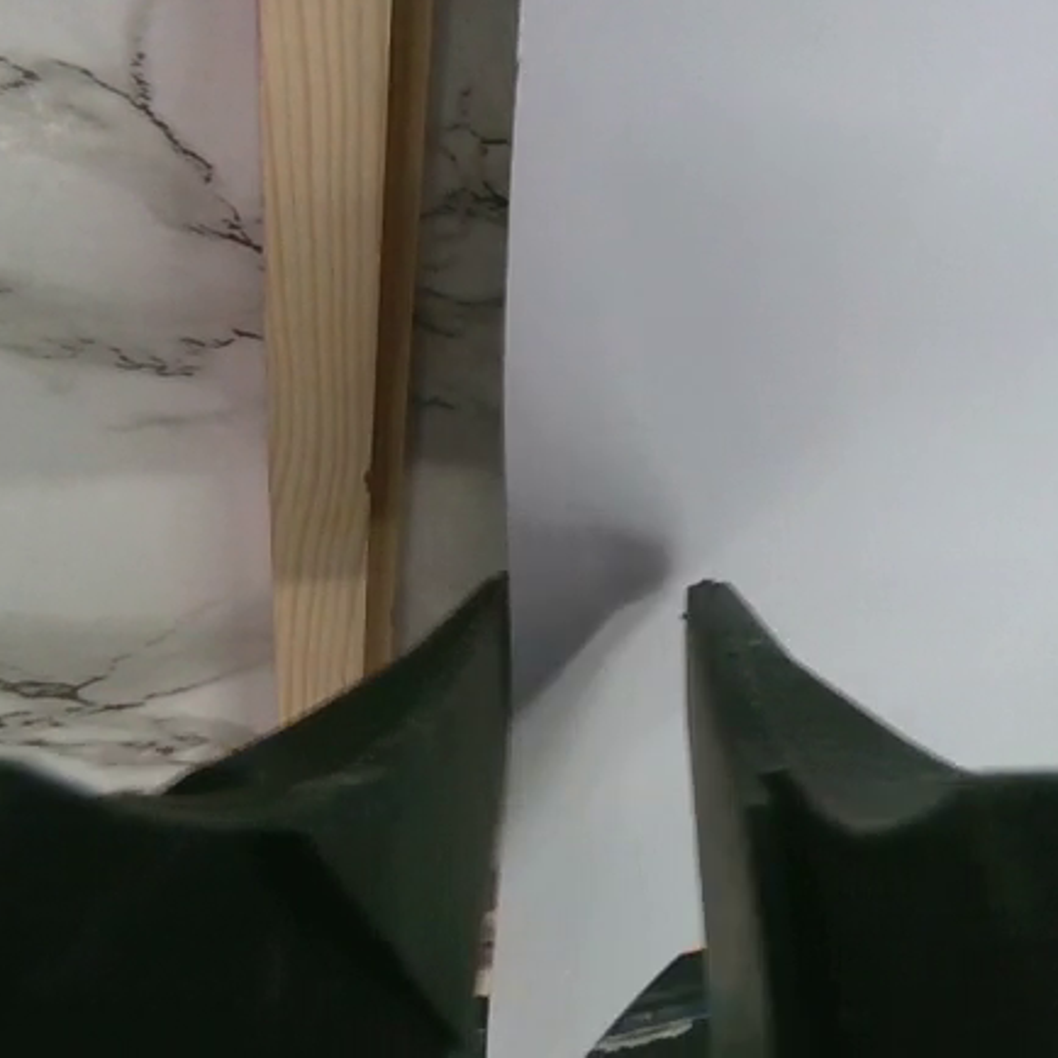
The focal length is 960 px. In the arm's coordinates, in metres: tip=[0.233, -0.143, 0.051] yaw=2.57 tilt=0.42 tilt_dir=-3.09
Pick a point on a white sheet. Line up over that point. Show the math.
White sheet: at (966, 313)
Where the gripper would land: (575, 532)
Gap right in the image ≈ 0.079 m
Gap up in the image ≈ 0.023 m
Image right, in the arm's axes = (cos(yaw), sin(yaw)) = (cos(2.57), sin(2.57)) = (-0.841, 0.541)
Image up, in the arm's axes = (-sin(yaw), cos(yaw)) = (-0.541, -0.841)
Move = gap right · image right + gap up · image up = 0.079 · (-0.841, 0.541) + 0.023 · (-0.541, -0.841) = (-0.079, 0.023) m
Target = tip + move = (0.233, -0.143) + (-0.079, 0.023) = (0.154, -0.120) m
Distance to move = √((-0.079)² + 0.023²) = 0.082 m
Lined up already (within 0.02 m)? 0.082 ≥ 0.02, so no
